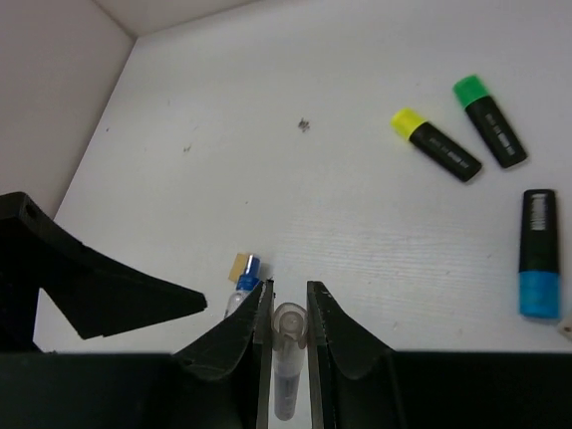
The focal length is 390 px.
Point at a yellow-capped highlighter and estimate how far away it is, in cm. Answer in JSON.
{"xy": [411, 126], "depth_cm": 39.3}
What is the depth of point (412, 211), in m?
0.375
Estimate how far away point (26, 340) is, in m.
0.171
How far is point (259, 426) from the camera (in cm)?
9.2
